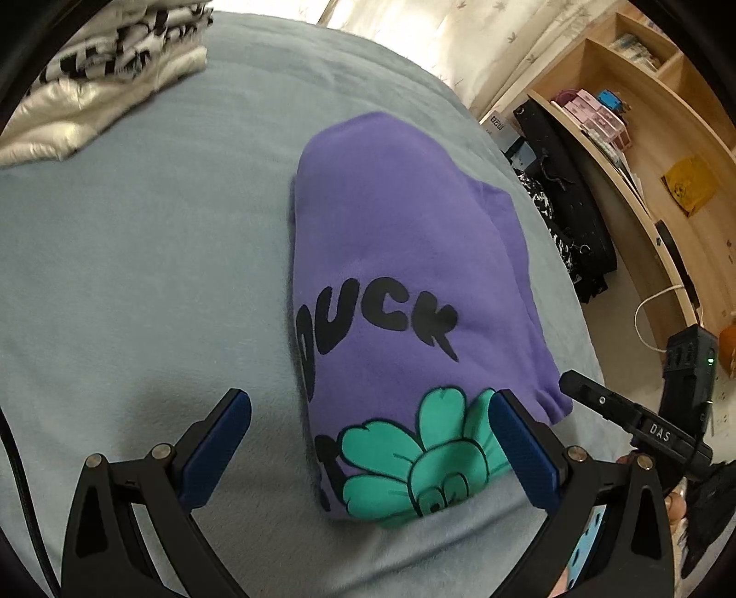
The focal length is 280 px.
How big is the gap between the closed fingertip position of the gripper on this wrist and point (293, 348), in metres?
0.059

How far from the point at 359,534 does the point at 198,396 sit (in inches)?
4.87

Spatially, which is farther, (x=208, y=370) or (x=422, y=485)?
(x=208, y=370)

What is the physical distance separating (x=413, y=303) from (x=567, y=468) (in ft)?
0.311

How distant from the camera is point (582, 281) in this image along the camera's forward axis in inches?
31.80

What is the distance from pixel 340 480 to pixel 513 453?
0.074 m

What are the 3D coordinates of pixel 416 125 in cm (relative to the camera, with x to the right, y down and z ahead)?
(9.5, -35.2, 44.5)

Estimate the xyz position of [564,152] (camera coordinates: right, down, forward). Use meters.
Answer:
(0.712, -0.571, 0.706)

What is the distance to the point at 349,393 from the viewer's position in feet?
0.392

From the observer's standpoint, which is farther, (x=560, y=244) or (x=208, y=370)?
(x=560, y=244)

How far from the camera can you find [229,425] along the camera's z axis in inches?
3.45

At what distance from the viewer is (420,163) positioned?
0.532ft

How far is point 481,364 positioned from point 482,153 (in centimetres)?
62.3

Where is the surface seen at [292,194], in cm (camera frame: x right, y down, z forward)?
(-6.4, -10.3, 22.7)

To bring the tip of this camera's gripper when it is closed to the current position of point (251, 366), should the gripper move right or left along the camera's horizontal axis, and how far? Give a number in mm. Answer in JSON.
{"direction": "left", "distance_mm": 65}

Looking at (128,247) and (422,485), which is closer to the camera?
(422,485)

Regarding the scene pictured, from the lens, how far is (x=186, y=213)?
0.171 metres

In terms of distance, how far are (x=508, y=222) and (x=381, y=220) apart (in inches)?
7.23

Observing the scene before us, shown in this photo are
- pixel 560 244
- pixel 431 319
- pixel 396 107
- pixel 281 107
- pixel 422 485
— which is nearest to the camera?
pixel 422 485

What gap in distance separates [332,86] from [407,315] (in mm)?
481

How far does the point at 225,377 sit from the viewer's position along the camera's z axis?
0.456 feet

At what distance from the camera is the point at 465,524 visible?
146mm

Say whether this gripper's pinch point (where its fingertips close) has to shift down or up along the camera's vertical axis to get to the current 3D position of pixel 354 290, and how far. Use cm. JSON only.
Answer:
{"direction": "up", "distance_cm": 4.5}

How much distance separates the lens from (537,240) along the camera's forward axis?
476mm

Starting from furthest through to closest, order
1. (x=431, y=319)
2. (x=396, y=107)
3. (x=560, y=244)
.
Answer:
(x=560, y=244)
(x=396, y=107)
(x=431, y=319)

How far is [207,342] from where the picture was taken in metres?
0.143

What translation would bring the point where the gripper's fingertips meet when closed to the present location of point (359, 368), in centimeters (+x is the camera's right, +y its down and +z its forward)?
(-0.3, -1.0, -0.9)
